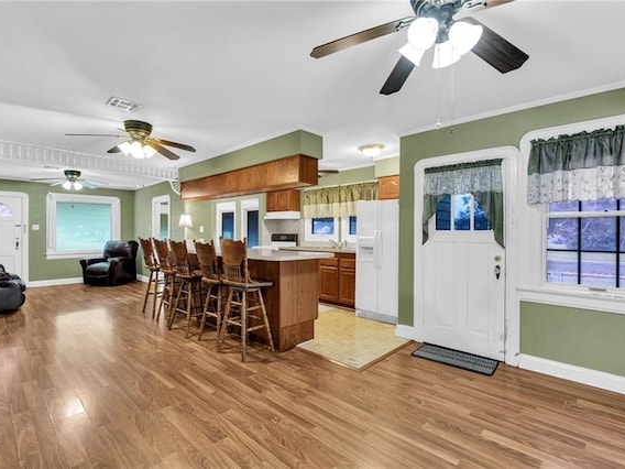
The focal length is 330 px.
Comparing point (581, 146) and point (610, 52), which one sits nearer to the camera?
point (610, 52)

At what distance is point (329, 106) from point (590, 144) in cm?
223

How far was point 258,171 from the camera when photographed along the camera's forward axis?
4.44 meters

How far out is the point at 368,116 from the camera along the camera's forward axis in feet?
11.4

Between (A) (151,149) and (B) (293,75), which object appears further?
(A) (151,149)

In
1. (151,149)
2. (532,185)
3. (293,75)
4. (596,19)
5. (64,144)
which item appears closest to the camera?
(596,19)

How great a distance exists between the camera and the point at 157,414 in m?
2.20

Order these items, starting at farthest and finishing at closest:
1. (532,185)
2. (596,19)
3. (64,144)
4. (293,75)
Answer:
(64,144)
(532,185)
(293,75)
(596,19)

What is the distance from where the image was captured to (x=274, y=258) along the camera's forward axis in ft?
10.7

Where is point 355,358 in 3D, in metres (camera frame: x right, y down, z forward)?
(0.43, 1.23, 3.26)

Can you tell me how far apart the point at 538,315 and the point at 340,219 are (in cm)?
364

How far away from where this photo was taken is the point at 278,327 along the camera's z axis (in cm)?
340

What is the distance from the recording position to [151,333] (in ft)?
12.9

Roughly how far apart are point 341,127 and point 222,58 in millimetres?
1798

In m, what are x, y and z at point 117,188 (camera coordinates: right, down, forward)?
(-5.12, -1.19, 8.39)

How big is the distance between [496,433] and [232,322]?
2.36 m

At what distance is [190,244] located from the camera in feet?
17.9

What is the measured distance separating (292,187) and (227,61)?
194cm

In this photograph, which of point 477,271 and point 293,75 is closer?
point 293,75

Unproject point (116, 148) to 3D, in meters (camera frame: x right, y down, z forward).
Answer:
(-2.41, -1.06, 3.93)

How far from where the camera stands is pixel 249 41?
6.86 feet

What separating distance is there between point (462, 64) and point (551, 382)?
272 cm

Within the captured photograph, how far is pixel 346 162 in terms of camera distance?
568 cm
